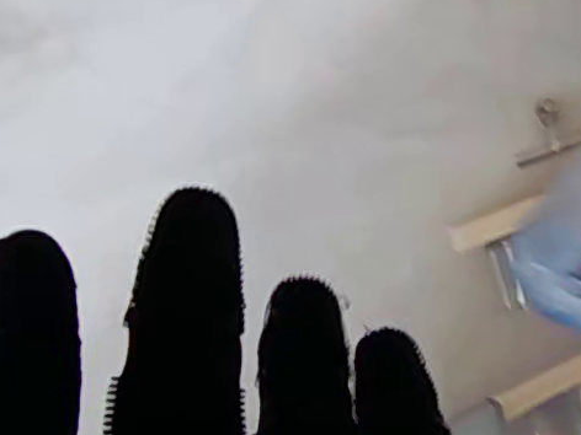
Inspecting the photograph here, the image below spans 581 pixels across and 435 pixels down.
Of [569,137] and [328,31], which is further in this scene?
[569,137]

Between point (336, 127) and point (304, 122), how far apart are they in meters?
0.034

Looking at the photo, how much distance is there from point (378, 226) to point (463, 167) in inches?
4.74

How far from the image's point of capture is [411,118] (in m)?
0.713

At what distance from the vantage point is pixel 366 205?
698 mm

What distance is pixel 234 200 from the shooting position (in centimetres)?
65.5

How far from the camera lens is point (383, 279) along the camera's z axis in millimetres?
706

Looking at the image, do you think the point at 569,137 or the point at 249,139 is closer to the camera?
the point at 249,139

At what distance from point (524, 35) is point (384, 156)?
22.1cm

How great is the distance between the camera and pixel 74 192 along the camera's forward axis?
0.607 meters

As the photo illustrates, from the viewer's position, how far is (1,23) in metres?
0.579

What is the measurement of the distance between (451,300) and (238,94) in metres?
0.317

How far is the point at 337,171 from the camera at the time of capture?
27.03 inches

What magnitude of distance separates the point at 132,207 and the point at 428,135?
0.316 m

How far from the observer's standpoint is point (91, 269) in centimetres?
61.5

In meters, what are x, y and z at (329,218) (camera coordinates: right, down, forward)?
(0.040, 0.002, 0.685)

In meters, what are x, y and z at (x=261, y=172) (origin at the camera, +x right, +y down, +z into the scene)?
(-0.027, -0.042, 0.662)

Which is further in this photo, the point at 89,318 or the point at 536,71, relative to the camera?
the point at 536,71

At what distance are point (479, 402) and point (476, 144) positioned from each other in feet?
0.952

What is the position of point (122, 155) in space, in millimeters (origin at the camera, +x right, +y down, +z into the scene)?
(-150, -54, 621)

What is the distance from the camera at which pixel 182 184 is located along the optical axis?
2.097 ft
